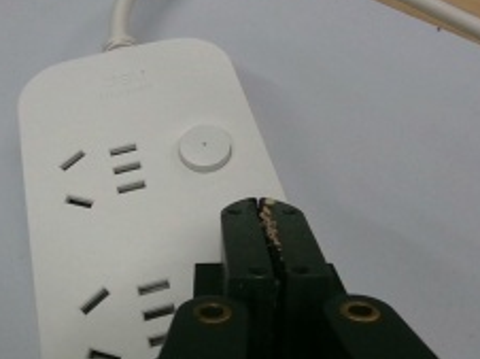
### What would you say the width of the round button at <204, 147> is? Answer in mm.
14

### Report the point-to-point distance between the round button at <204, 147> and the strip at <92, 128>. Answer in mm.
34

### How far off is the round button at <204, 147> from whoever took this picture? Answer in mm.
126

